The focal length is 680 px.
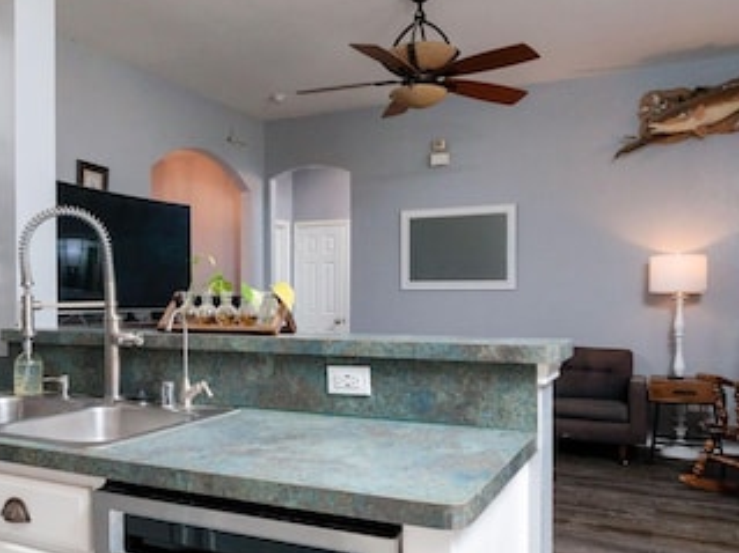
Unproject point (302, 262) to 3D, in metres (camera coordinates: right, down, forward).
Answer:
(-0.72, -0.14, 7.06)

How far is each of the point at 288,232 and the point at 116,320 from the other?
516cm

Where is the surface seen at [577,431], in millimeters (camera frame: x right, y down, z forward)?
(1428, 1092, 4892)

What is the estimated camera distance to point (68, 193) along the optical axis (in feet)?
11.5

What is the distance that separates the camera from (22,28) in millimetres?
2227

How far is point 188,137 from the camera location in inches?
220

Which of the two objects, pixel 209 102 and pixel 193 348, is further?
pixel 209 102

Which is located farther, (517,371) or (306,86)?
(306,86)

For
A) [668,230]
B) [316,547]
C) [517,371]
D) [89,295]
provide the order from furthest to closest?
[668,230]
[89,295]
[517,371]
[316,547]

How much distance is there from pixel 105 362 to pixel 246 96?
435 cm

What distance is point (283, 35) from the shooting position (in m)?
4.55

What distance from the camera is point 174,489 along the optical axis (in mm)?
1162

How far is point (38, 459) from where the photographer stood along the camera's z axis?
1.26 m

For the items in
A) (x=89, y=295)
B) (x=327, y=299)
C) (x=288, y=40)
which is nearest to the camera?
(x=89, y=295)

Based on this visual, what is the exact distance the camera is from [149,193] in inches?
209

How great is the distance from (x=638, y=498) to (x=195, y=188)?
4.75m

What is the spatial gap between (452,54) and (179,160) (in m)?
3.58

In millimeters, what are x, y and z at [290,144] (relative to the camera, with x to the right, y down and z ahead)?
(-783, -1259, 6588)

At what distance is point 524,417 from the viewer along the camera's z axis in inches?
59.1

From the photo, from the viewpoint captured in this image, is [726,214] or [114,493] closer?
[114,493]

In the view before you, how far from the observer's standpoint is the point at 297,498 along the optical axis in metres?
1.06

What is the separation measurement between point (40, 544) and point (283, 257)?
5635 mm

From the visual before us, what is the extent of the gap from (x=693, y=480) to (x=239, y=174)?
4340 millimetres
